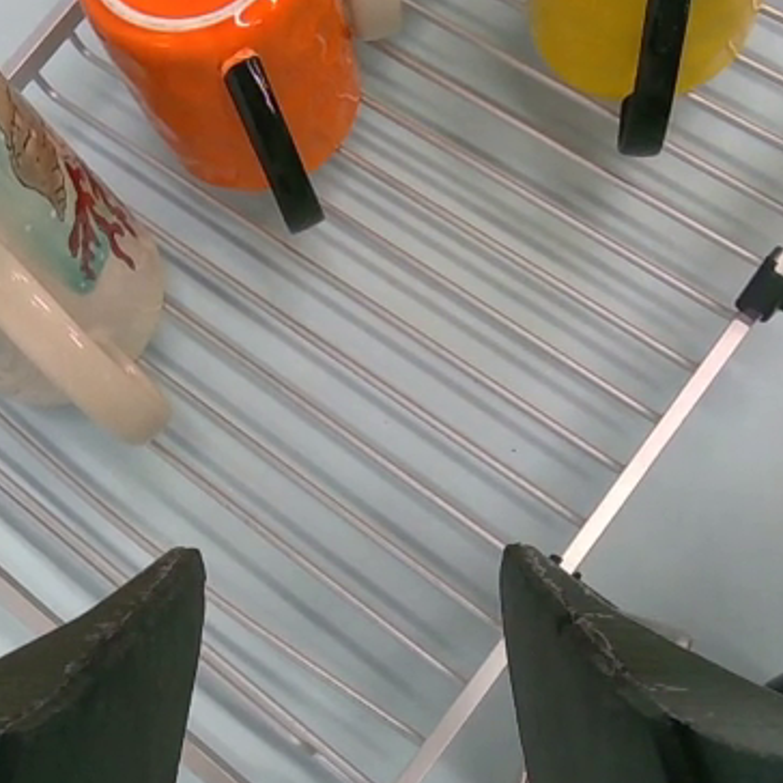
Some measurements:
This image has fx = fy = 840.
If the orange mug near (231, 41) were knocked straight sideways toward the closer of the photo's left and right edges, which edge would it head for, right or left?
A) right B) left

B)

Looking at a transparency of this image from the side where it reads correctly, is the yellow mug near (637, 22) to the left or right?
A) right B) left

A)

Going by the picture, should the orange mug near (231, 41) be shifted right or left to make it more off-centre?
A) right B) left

B)

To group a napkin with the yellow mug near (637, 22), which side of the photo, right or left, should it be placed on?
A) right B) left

A)

